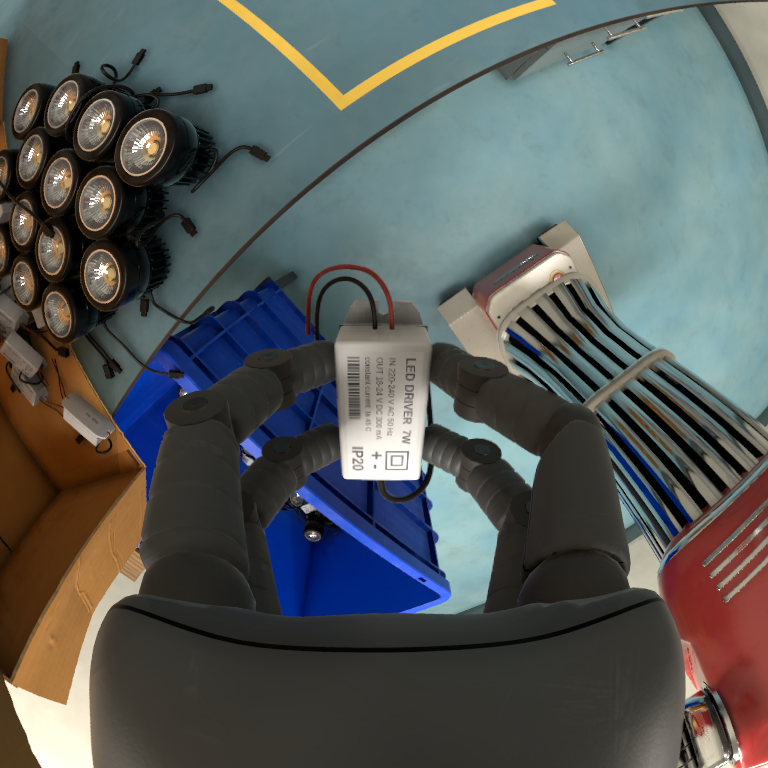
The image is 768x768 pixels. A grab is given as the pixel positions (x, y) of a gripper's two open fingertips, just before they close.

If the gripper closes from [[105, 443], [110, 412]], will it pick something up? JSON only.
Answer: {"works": true}

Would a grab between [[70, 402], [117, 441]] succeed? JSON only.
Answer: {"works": true}

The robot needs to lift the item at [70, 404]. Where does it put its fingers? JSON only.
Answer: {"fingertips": [[69, 388], [117, 432]]}

